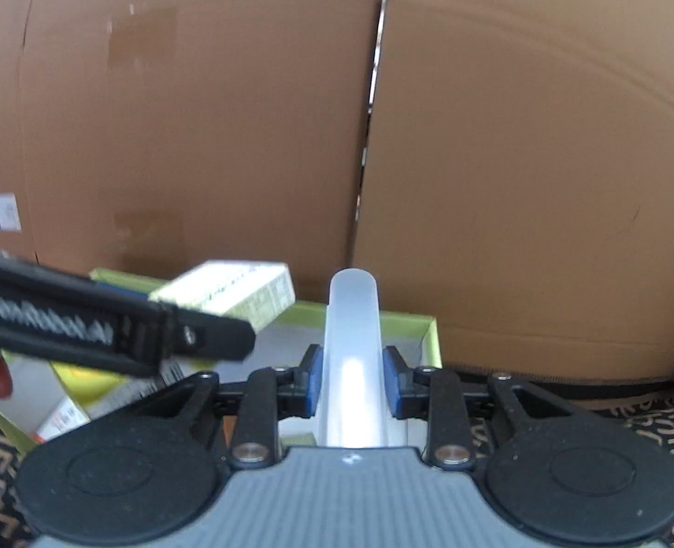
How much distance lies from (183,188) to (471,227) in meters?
0.200

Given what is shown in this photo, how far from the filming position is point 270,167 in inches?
8.46

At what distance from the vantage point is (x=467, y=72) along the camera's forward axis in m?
0.168

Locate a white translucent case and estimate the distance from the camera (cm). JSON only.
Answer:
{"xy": [352, 340], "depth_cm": 13.6}

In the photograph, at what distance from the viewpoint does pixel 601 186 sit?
7.23 inches

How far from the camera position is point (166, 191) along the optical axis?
0.225 m

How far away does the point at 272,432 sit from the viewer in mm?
65

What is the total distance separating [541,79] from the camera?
0.161 meters

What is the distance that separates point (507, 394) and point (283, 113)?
195 millimetres

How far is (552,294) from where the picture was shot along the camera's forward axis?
0.227 metres

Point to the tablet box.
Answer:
(239, 291)

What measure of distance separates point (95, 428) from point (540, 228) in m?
0.251

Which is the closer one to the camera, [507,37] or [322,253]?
[507,37]

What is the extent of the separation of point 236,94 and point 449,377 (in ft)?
0.662

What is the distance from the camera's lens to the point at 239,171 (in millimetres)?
217

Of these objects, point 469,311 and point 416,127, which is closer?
point 416,127

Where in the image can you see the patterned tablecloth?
(645, 428)

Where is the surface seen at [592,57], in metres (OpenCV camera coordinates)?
(0.167, -0.144, 0.145)

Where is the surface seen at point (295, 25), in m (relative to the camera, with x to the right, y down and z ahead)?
(-0.027, -0.152, 0.171)

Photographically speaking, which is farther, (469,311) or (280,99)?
(469,311)
